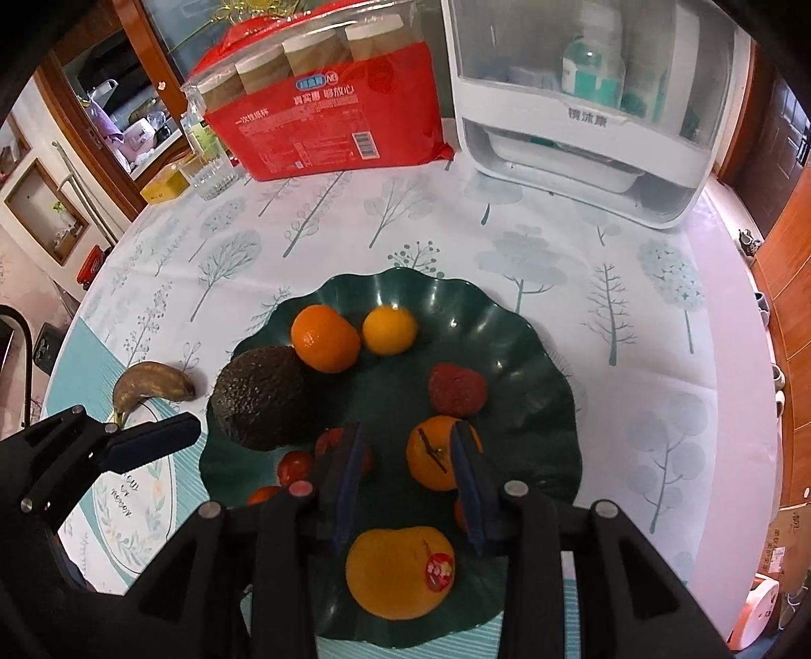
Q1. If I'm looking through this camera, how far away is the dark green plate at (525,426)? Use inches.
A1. The camera is 6.3 inches from the dark green plate at (525,426).

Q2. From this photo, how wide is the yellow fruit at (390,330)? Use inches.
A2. Something like 1.3 inches.

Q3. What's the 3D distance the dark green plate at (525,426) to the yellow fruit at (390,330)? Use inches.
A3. About 3.8 inches.

